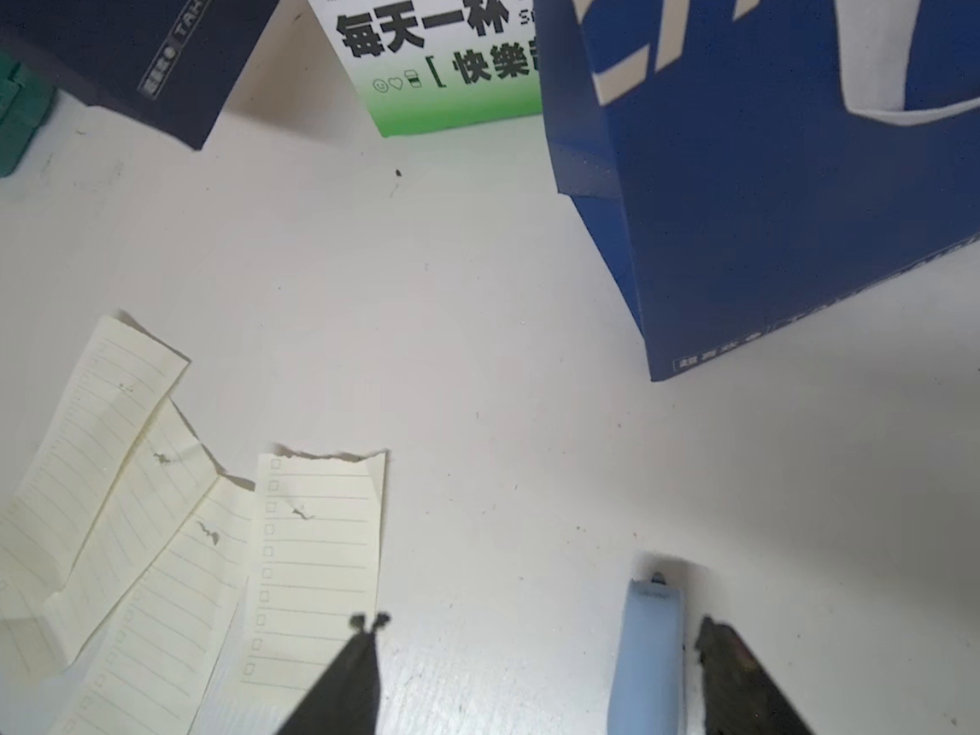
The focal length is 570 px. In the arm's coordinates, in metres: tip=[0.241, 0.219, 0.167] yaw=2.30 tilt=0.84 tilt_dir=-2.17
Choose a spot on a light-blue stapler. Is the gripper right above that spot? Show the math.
Light-blue stapler: pixel (646, 680)
Where the gripper would land: (625, 608)
Error right in the picture ≈ 0.008 m
Error up in the picture ≈ -0.022 m
Picture right, in the arm's axes = (cos(yaw), sin(yaw)) = (cos(2.30), sin(2.30)) = (-0.666, 0.746)
Picture up, in the arm's axes = (-sin(yaw), cos(yaw)) = (-0.746, -0.666)
Move = error right × picture right + error up × picture up = 0.008 × (-0.666, 0.746) + (-0.022) × (-0.746, -0.666) = (0.011, 0.021) m
New position = tip + move = (0.241, 0.219) + (0.011, 0.021) = (0.252, 0.240) m
Distance to move = √(0.011² + 0.021²) = 0.024 m
Lined up (within 0.02 m)? 0.024 ≥ 0.02, so no
